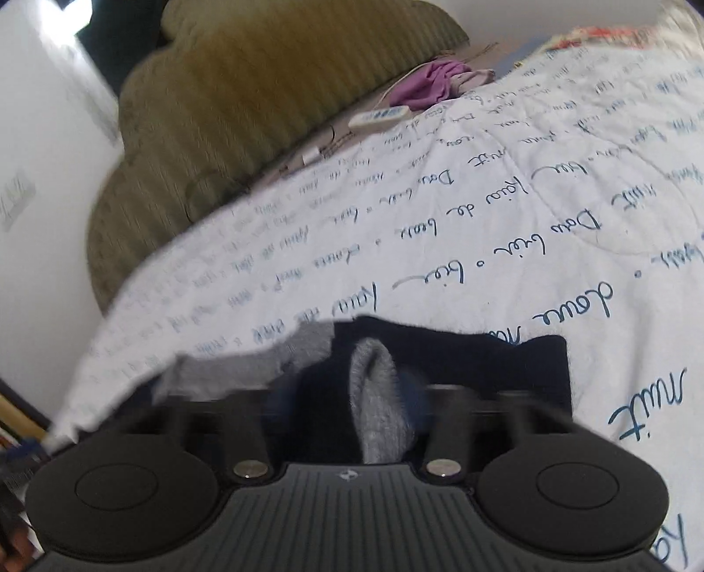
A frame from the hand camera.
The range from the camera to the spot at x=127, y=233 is 31in.
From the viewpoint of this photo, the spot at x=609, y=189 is 7in away.
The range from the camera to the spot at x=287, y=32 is 34in.
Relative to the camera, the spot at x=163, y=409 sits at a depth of 3in.
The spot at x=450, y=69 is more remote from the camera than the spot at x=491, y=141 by 13in.
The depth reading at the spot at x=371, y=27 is 40in.
